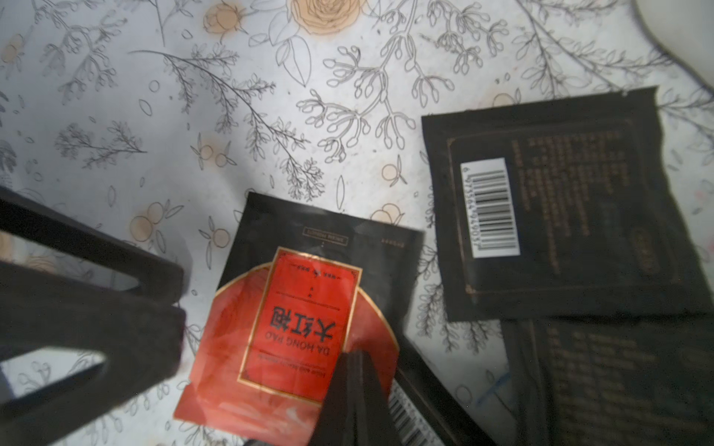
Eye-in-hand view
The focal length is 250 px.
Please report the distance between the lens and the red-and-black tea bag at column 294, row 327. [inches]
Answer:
3.9 inches
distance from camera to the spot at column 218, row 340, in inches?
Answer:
4.0 inches
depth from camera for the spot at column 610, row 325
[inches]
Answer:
3.3 inches
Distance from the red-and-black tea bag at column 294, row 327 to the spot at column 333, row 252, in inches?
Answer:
1.3 inches
